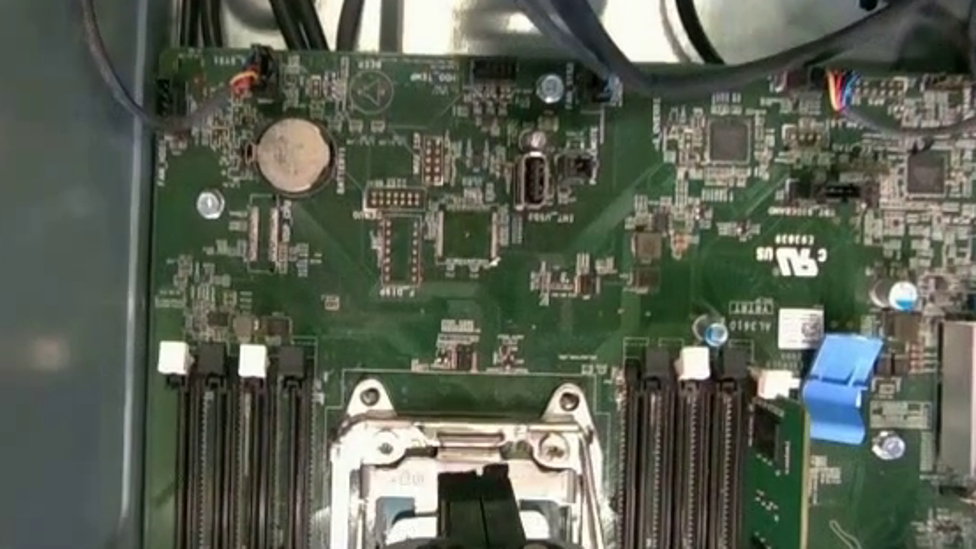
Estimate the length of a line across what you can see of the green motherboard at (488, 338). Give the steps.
Actual size ≈ 22.4 cm
Edge pixels: (151, 335), (938, 342)
Size in the image = √((938 - 151)² + (342 - 335)²) = 787 px
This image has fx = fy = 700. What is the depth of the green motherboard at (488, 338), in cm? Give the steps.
Distance = focal length × actual size / size in the image = 700 × 22.4 / 787 = 19.9 cm
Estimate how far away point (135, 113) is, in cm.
17.0
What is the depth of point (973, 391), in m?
0.19
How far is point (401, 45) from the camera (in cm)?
21.2
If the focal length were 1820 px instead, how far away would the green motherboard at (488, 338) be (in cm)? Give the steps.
Distance = focal length × actual size / size in the image = 1820 × 22.4 / 787 = 51.8 cm
